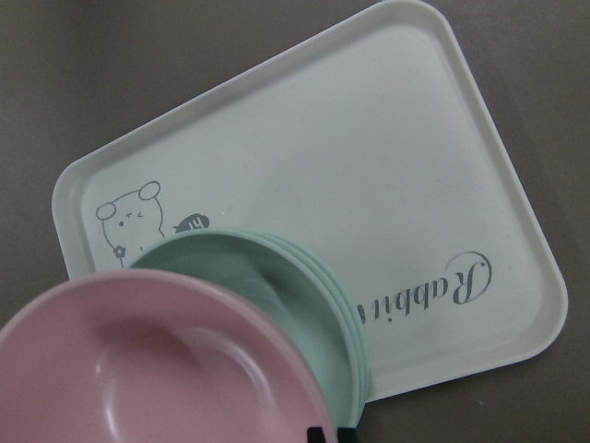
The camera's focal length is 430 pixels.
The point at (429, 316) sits 25 centimeters from the camera.
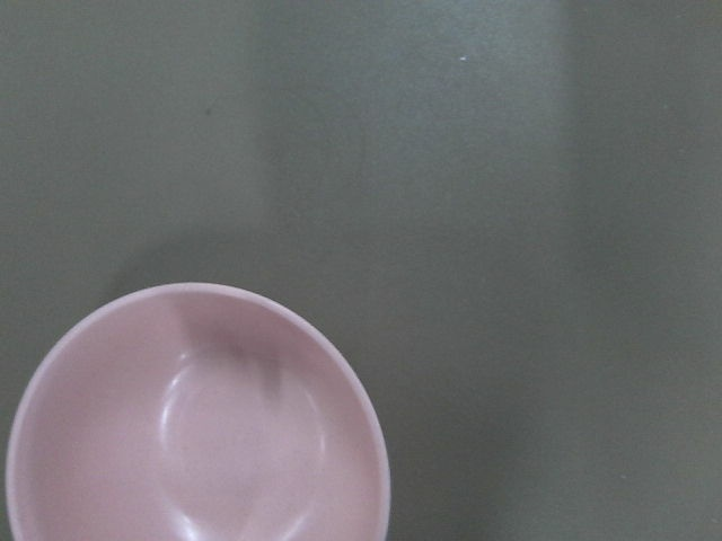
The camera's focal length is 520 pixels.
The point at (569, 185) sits 22 centimeters from the camera.
